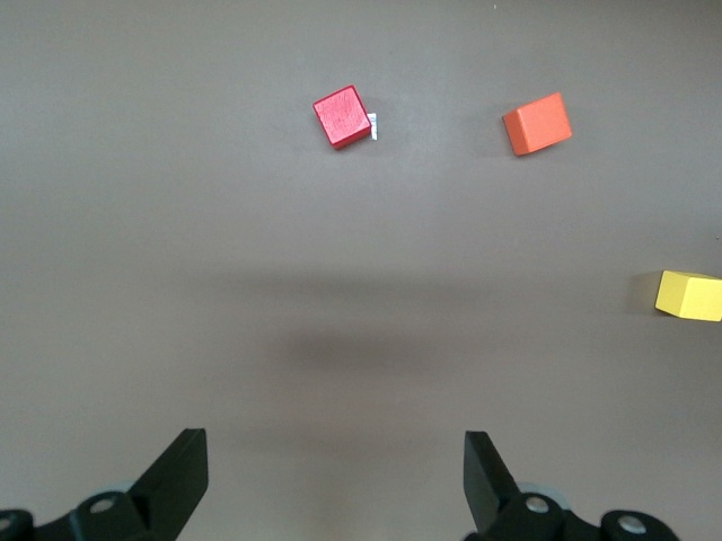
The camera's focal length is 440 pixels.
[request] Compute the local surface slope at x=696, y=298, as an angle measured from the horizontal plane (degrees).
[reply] 5
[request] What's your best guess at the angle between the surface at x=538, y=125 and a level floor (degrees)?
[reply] 1
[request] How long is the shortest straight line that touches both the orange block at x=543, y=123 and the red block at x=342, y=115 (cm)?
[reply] 15.1
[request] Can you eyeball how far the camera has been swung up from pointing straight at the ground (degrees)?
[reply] 10
